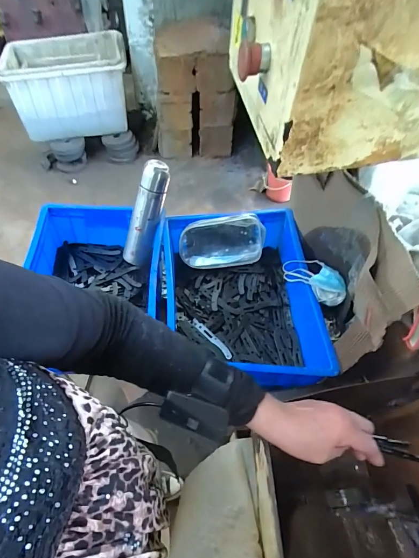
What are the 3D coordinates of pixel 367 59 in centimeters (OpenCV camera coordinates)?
(14.2, -19.7, 36.0)

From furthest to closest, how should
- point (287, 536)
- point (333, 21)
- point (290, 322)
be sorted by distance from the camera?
point (290, 322) > point (287, 536) > point (333, 21)

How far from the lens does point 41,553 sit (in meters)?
0.14

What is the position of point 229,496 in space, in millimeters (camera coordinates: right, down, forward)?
(29, 347, 452)

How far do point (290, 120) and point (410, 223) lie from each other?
0.840 ft

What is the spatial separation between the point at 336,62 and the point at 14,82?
1986mm

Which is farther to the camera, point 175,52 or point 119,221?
point 175,52

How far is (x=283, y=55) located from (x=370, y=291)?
30.9cm

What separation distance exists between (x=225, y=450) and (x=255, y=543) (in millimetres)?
134

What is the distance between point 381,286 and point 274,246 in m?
0.41

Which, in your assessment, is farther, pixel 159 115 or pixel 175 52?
pixel 159 115

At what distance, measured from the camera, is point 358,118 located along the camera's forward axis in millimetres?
407

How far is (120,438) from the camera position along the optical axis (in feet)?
0.68

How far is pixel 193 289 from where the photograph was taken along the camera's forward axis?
2.538ft

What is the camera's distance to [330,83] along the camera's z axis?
368 millimetres

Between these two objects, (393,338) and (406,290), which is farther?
(393,338)

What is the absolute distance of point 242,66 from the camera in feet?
1.42

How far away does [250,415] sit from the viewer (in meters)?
0.33

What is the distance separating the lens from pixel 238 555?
1.330 feet

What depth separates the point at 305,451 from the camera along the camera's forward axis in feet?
1.10

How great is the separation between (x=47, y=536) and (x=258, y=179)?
203.6cm

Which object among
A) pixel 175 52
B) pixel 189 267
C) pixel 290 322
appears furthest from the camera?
pixel 175 52

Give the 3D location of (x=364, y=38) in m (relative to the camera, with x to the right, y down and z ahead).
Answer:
(0.133, -0.206, 0.345)
